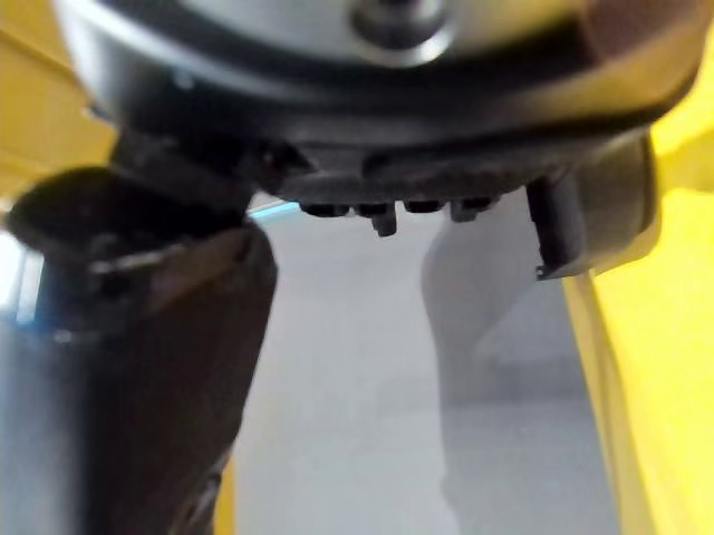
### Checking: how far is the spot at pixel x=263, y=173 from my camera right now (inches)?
1.9 in or so.

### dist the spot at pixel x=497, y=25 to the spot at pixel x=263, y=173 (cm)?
Roughly 3.4 cm in a straight line.

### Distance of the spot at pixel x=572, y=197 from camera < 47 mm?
no

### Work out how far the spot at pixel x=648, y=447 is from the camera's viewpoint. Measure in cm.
I'd estimate 11.3 cm.

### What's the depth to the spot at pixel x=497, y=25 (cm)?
About 3.8 cm from the camera.

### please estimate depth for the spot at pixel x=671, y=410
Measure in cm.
Close to 12.7 cm.

